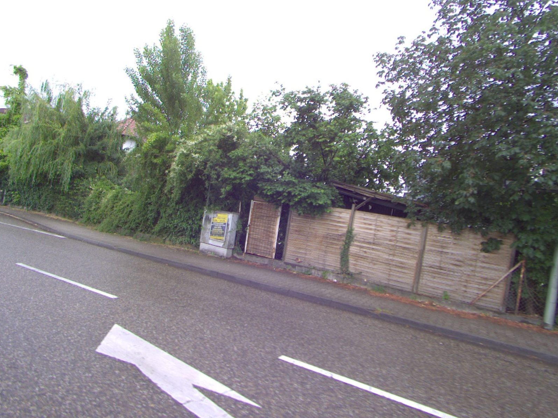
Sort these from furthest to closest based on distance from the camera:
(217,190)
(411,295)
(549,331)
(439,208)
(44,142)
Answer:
(44,142), (217,190), (439,208), (411,295), (549,331)

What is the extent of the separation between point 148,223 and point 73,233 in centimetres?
279

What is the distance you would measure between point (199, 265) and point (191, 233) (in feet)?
8.90

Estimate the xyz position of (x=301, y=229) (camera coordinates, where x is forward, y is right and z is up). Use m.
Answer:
(10.24, 0.65, -0.60)

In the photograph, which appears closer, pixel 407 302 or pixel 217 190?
pixel 407 302

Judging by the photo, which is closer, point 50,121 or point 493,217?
point 493,217

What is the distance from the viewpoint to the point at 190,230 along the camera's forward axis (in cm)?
1163

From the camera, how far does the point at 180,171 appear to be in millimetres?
10248

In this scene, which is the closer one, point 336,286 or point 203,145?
point 336,286

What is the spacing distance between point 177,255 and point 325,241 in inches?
176

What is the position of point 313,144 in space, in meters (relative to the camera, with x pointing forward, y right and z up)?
(10.29, 1.02, 1.83)

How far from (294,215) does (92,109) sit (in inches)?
540

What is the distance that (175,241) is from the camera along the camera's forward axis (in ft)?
40.6

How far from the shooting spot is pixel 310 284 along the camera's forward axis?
28.2 feet

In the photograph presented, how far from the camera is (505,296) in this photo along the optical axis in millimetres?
7772

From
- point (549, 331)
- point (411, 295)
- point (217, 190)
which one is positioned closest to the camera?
point (549, 331)

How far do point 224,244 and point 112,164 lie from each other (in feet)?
34.7

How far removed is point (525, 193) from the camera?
27.3 ft

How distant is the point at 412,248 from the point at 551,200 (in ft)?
9.72

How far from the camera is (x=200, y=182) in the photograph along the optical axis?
11227 millimetres

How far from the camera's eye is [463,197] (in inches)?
307

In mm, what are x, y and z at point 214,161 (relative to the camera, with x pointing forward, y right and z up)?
(9873, -1850, 1306)

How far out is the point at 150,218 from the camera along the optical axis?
41.5 ft
